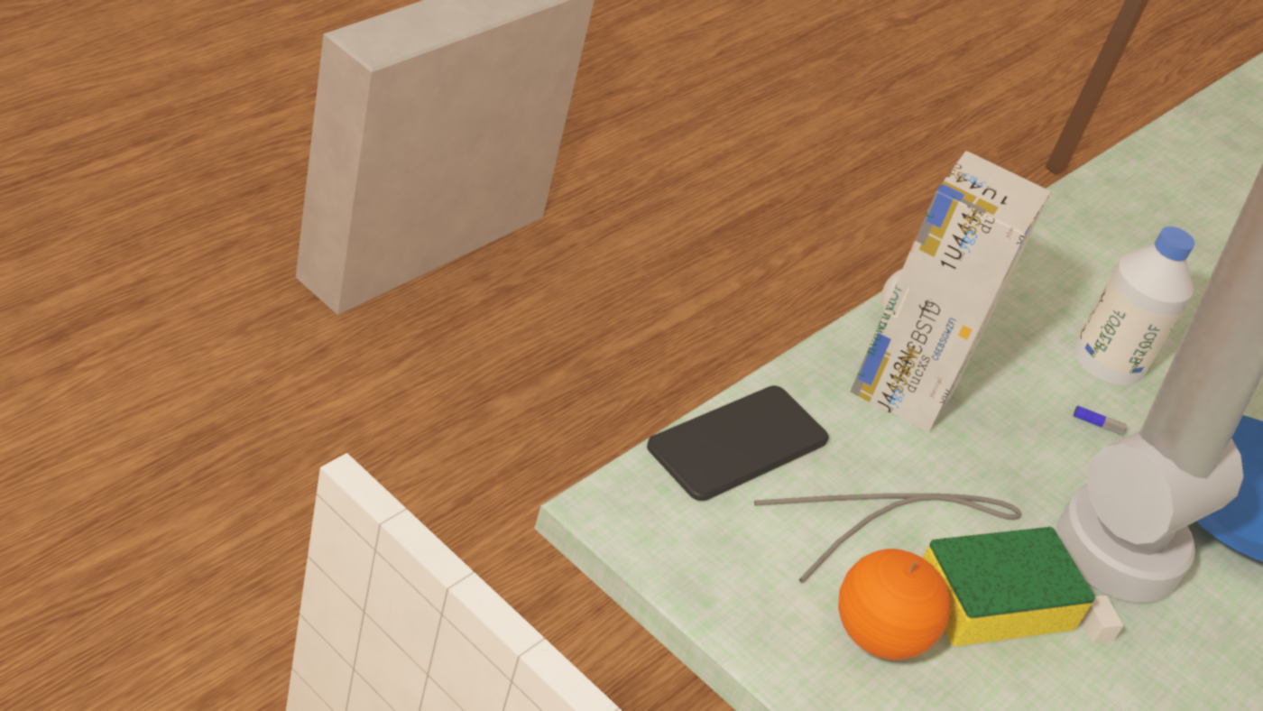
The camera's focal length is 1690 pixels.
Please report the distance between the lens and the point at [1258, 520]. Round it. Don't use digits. one hundred forty centimetres
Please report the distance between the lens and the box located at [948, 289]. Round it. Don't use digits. one hundred thirty centimetres
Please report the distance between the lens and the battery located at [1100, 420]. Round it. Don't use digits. one hundred forty-four centimetres
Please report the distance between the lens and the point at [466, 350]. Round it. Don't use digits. two hundred sixty-five centimetres
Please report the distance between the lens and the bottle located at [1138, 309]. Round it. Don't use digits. one hundred forty-four centimetres
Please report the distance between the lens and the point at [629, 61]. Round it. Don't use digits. three hundred thirty-six centimetres
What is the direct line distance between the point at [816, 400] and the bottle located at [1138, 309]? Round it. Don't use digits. twenty-nine centimetres
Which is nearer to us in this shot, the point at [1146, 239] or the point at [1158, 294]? the point at [1158, 294]
